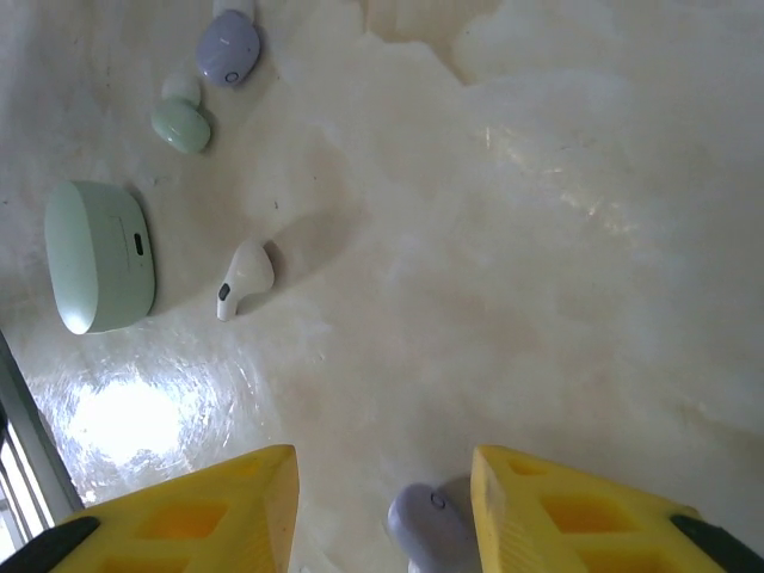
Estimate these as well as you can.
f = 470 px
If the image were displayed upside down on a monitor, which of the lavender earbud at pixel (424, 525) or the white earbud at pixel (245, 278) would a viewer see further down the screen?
the white earbud
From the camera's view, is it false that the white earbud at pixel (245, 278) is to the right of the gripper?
yes
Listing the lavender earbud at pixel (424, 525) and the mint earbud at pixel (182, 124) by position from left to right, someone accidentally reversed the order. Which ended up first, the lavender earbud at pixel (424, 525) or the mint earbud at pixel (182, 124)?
the lavender earbud
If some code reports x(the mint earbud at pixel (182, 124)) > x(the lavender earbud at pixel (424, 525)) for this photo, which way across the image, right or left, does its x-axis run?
left
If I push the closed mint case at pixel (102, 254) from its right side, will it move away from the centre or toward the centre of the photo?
away from the centre
